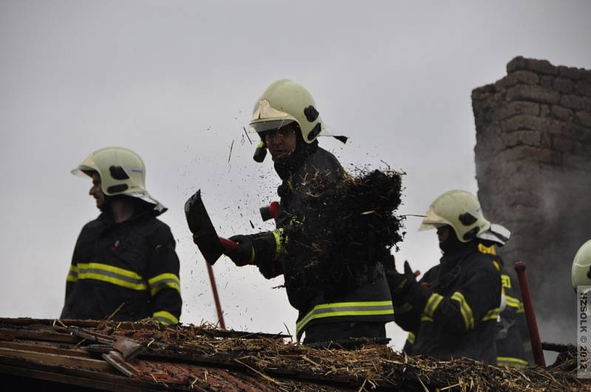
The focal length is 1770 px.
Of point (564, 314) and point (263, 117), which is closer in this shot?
point (263, 117)

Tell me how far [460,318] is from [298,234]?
3748mm

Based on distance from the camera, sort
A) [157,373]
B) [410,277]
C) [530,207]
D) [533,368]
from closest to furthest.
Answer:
1. [157,373]
2. [533,368]
3. [410,277]
4. [530,207]

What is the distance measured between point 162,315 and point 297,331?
2.26 metres

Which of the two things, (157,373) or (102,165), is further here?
(102,165)

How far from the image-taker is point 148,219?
14119mm

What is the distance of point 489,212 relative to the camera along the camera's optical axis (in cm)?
2051

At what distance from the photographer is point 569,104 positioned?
20.9 m

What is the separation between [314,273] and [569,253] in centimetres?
1051

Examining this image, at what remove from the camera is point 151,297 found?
1343cm

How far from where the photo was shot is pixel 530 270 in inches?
789

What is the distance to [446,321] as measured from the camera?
1378cm

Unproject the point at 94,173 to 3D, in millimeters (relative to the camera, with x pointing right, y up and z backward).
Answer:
(-1669, 190, -14655)

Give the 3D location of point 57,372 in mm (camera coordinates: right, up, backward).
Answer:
(-908, -675, -6756)

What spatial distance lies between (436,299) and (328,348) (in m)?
4.82

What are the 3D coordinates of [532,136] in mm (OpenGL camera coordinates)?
(2715, 686, -20269)

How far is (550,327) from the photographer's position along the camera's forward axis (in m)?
20.2

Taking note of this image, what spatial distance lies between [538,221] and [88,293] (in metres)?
8.12

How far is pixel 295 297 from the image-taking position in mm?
10635

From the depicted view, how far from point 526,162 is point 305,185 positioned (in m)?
10.00

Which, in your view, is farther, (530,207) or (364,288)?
(530,207)

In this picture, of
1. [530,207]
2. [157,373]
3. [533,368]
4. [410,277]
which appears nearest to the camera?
[157,373]

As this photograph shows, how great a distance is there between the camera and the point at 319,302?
10.5 meters
